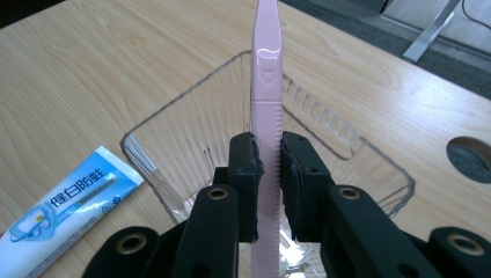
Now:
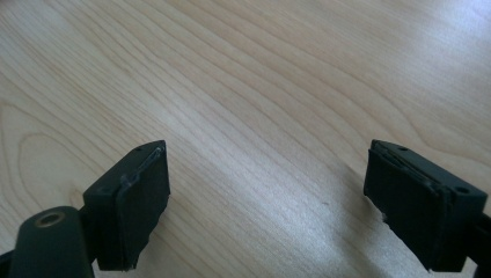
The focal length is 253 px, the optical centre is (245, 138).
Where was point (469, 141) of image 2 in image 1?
out of view
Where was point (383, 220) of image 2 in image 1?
on the gripper
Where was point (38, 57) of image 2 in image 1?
out of view
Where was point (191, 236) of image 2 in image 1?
out of view
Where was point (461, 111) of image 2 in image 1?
out of view
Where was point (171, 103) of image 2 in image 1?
out of view
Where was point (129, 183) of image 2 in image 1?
on the gripper
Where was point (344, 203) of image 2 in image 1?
out of view
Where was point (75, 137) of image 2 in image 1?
out of view
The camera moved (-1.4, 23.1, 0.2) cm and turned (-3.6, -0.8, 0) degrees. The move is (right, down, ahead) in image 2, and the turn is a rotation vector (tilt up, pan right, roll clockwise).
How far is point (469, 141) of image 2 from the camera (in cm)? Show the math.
Same point in image 1: out of view, so can't triangulate
Estimated depth ≈ 11.6 cm
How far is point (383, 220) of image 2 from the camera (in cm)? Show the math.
Same point in image 1: it moves with the camera, so can't triangulate
Estimated depth ≈ 9.6 cm
